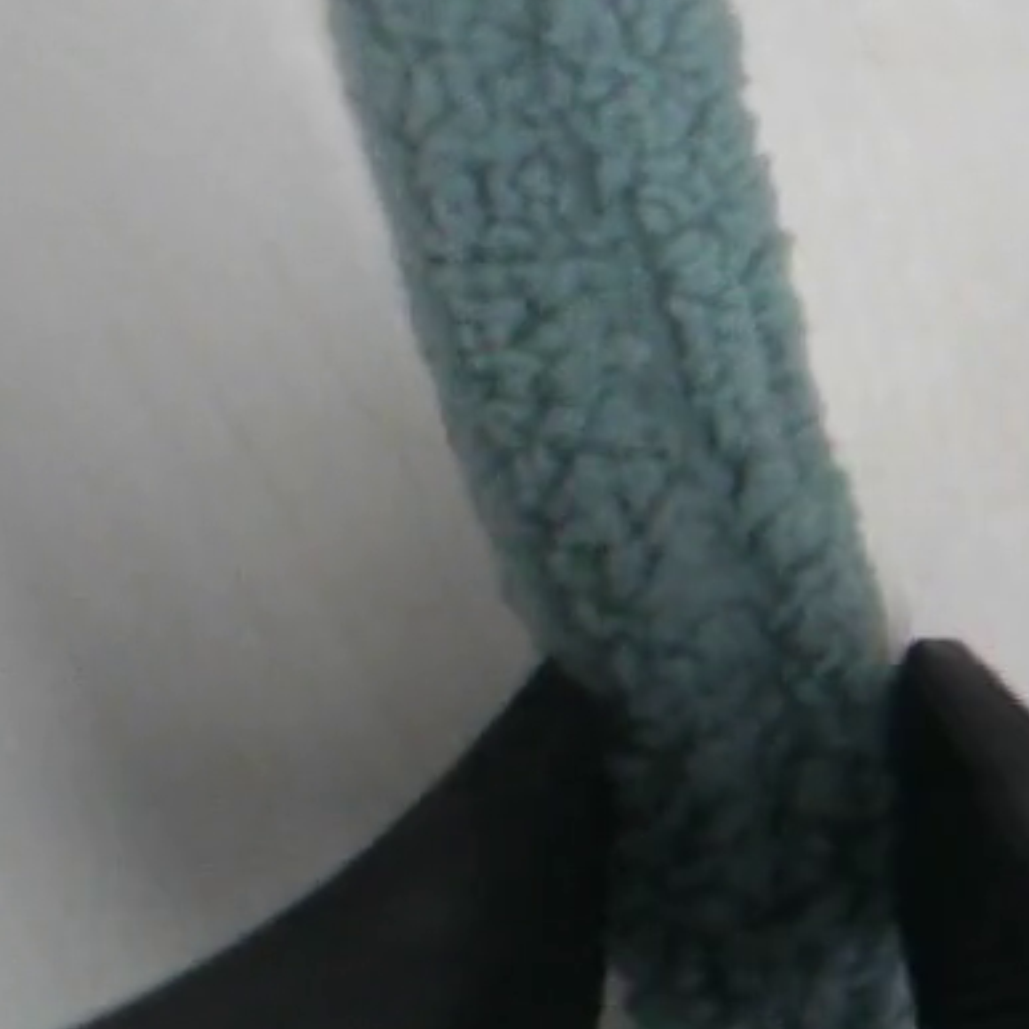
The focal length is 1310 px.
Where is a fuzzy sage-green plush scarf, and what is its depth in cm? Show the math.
Position in the image: (533, 17)
Endpoints: (487, 523), (825, 439)
Apparent span = √((825 - 487)² + (523 - 439)²) = 348 px
True span ≈ 3.0 cm
Distance = focal length × true span / apparent span = 1310 × 3.0 / 348 = 11.3 cm
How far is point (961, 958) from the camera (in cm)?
9.2
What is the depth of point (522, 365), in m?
0.107
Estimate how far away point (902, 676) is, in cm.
11.0
